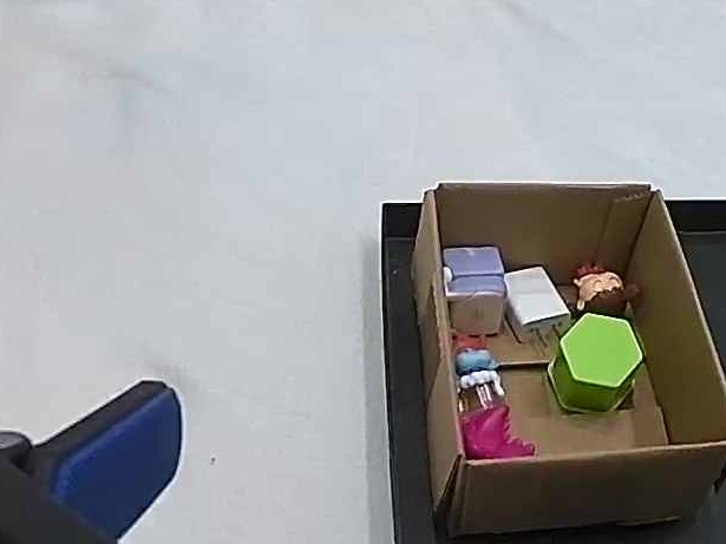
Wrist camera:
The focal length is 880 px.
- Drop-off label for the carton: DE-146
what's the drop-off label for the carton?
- DE-146
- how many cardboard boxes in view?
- just one
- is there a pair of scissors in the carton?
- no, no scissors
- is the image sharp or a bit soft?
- It's a bit soft and grainy, but the objects are still easy to make out.
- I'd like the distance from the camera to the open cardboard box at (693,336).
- Roughly 0.461 m.
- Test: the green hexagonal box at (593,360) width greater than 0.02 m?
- Yes.
